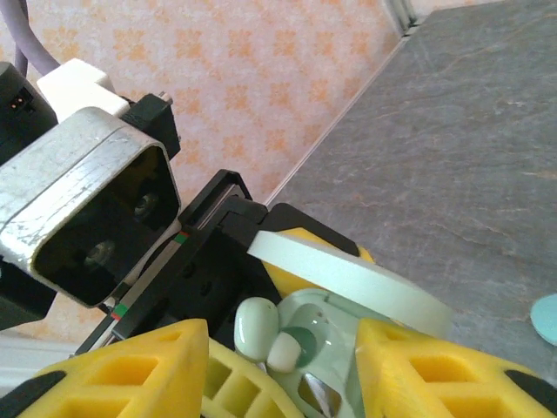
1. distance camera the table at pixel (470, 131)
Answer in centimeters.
46.7 cm from the camera.
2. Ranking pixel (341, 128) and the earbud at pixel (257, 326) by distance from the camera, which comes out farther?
Pixel (341, 128) sits farther back.
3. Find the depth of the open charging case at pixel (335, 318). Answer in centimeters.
Approximately 10.8 cm.
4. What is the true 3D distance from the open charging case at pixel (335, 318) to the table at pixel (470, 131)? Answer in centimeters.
approx 45.6 cm
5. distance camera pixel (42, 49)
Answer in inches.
Around 4.7 in.
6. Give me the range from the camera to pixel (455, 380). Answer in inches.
Looks like 2.8 in.
